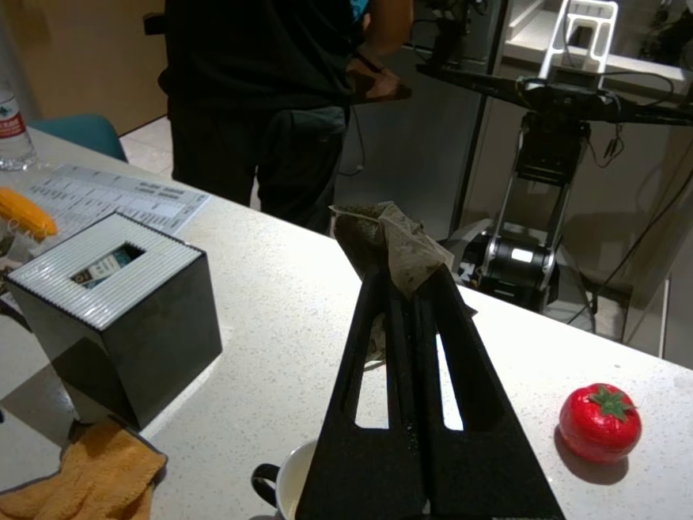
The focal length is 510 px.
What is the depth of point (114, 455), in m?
0.498
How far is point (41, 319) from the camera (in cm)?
48.7
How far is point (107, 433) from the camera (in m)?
0.507
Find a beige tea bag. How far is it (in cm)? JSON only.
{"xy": [394, 238], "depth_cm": 11.3}
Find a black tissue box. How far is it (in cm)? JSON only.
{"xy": [117, 316], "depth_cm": 44.8}
